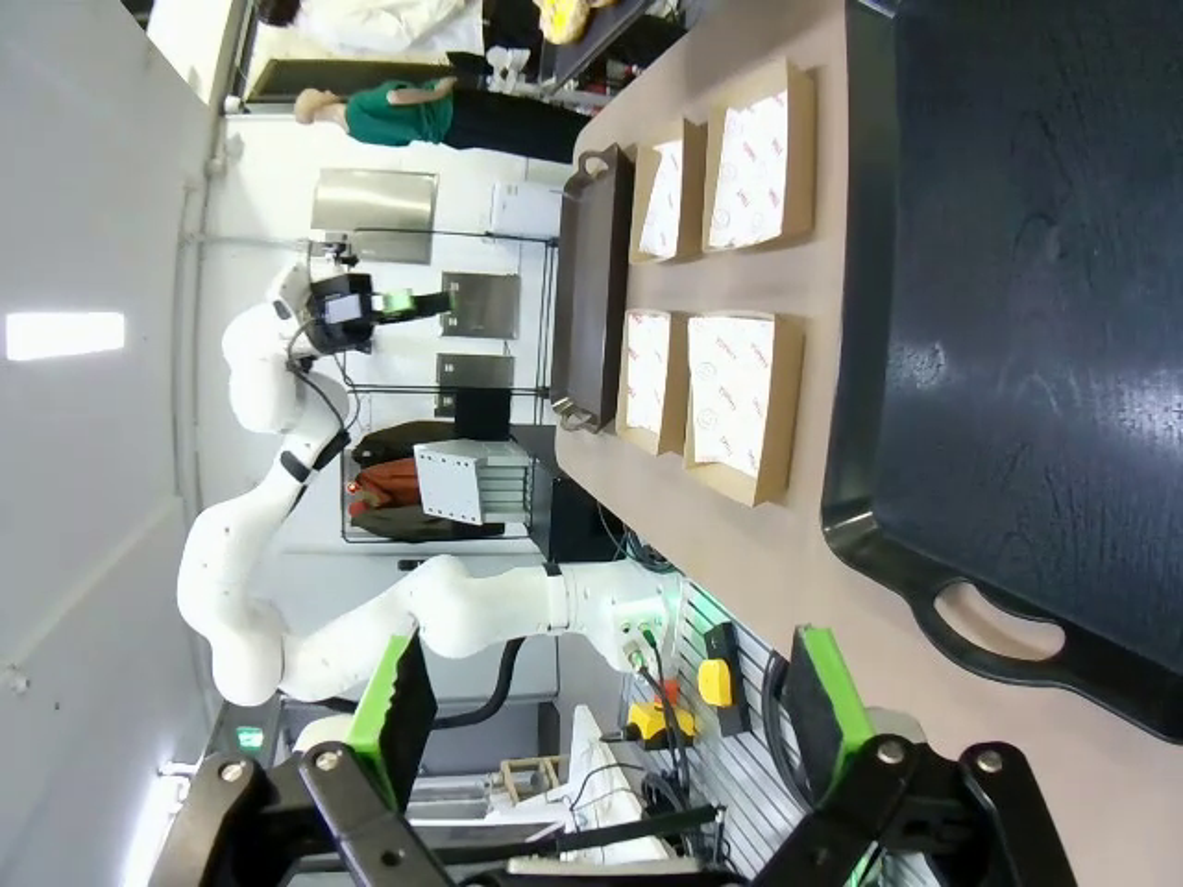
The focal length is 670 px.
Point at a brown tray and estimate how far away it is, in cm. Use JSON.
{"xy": [594, 392], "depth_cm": 95.2}
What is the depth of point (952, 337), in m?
0.32
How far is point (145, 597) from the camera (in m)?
3.11
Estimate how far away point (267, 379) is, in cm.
78.2
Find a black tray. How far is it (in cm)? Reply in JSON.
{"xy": [1008, 429], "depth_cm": 28.9}
